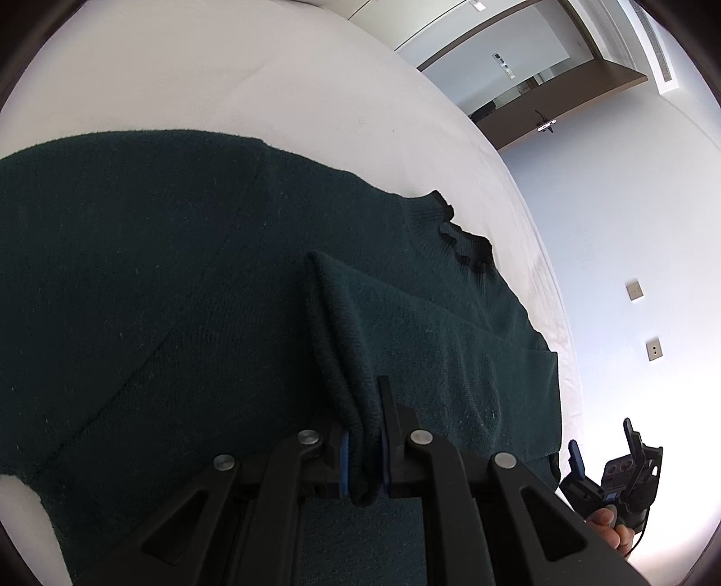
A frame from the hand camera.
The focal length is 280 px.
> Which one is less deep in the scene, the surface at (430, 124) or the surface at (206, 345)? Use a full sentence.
Between the surface at (430, 124) and the surface at (206, 345), the one that comes first in depth is the surface at (206, 345).
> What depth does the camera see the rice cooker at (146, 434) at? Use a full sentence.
I don't see the rice cooker anywhere in the frame.
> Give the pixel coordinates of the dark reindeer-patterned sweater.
No dark reindeer-patterned sweater in view, so I can't say.
